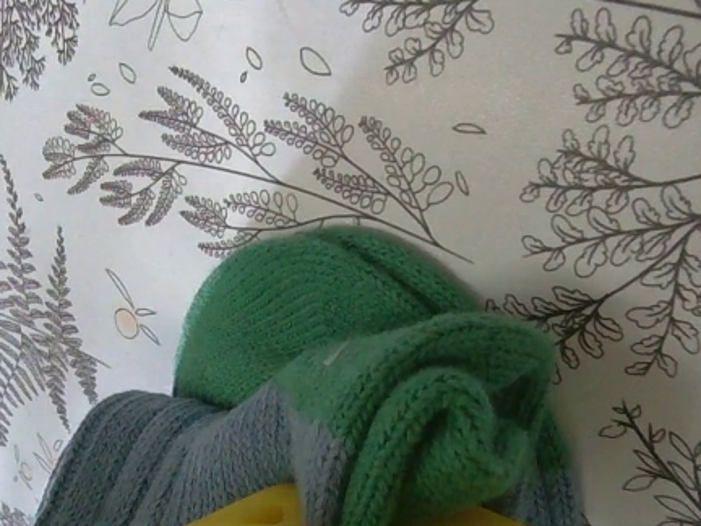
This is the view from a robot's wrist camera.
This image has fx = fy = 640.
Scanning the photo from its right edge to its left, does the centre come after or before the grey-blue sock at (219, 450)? before
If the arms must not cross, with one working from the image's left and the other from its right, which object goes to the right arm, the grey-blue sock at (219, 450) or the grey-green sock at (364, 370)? the grey-green sock
